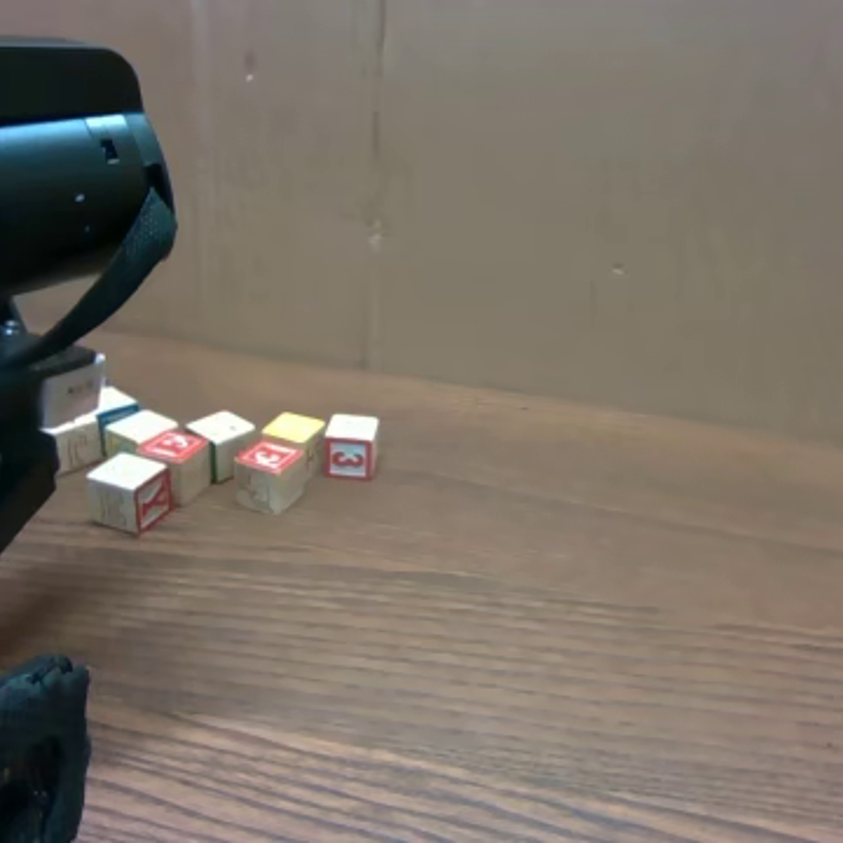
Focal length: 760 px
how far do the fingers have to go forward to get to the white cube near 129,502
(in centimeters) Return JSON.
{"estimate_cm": 26.9}

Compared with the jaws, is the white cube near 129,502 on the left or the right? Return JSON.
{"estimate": "left"}

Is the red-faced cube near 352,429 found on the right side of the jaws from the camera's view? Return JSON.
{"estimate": false}

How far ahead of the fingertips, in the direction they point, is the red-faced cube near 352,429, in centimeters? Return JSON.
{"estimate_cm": 35.7}

